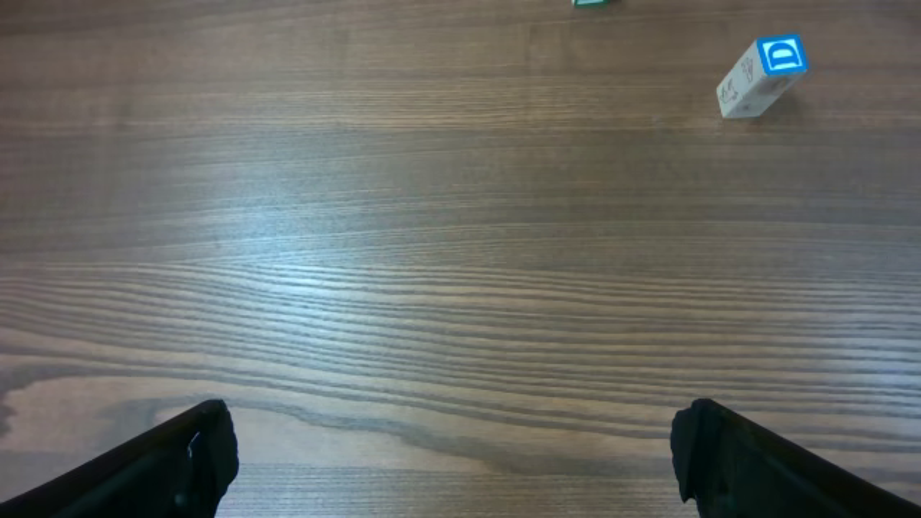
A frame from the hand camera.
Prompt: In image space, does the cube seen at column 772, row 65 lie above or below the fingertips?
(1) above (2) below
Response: 1

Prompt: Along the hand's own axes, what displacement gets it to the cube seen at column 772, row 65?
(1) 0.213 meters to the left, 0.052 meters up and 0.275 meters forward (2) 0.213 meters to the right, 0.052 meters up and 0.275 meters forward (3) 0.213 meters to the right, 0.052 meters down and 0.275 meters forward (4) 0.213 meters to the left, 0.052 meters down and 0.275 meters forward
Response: 2

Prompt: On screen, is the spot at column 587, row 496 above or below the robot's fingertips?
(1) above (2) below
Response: 2

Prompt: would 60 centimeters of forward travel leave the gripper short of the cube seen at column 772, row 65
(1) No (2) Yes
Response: 1

